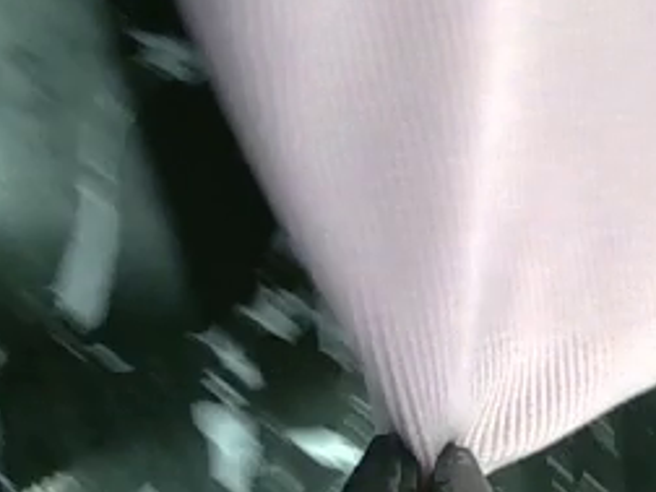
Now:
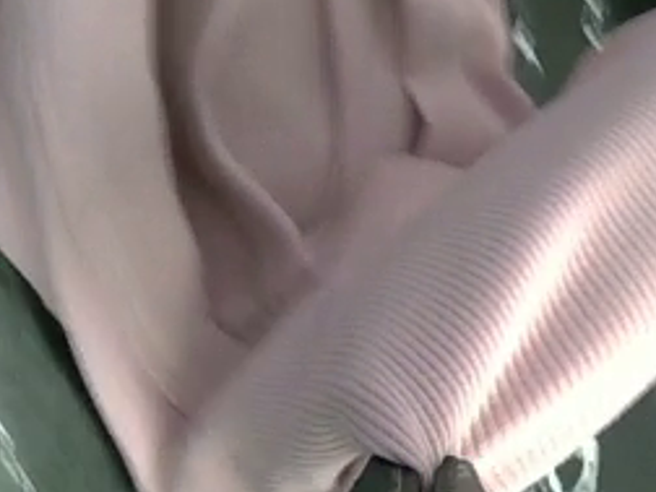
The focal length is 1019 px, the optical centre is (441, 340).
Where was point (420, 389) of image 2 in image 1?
moved
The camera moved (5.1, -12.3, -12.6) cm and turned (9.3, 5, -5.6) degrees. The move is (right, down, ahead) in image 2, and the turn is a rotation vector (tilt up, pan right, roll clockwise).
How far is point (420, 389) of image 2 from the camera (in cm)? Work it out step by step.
In image 1: it moved, so can't triangulate
Depth ≈ 14.1 cm
